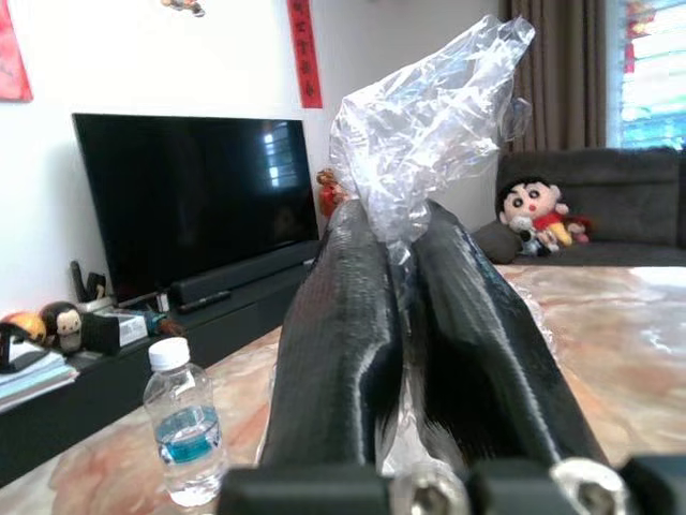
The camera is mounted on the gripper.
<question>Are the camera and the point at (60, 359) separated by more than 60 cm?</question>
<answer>yes</answer>
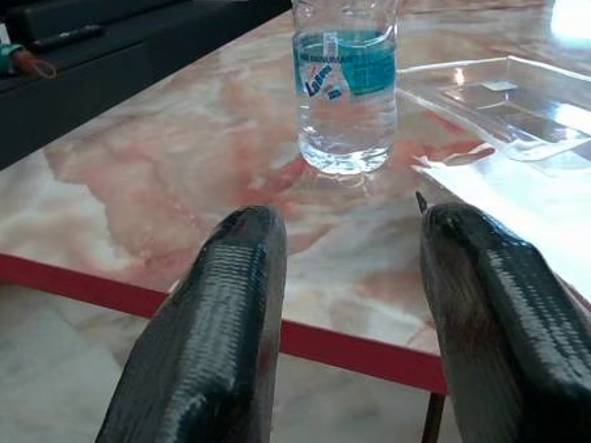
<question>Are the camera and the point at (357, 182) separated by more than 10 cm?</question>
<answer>yes</answer>
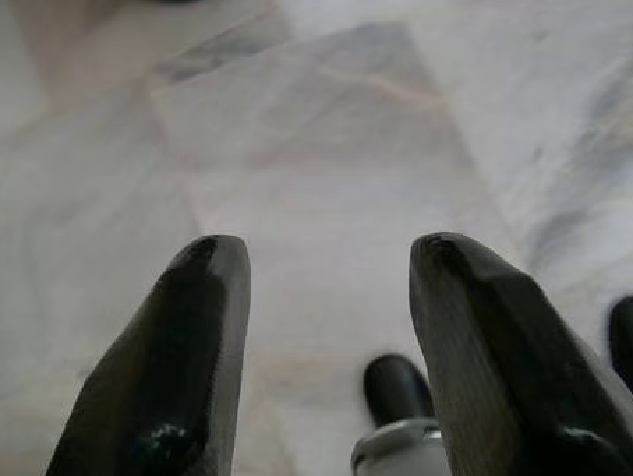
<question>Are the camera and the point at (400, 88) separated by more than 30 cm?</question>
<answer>yes</answer>
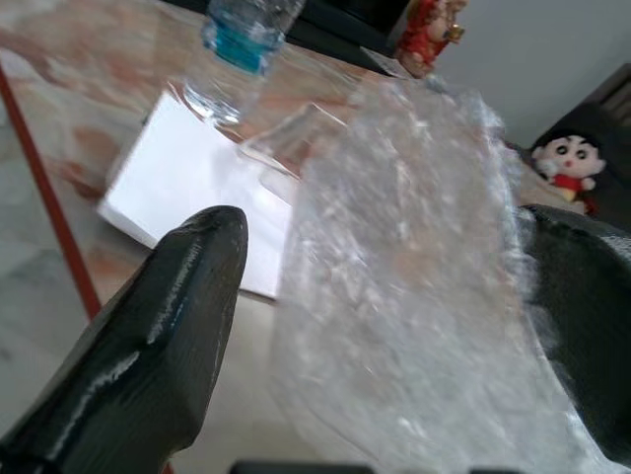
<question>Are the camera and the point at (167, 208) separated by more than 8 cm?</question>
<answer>yes</answer>
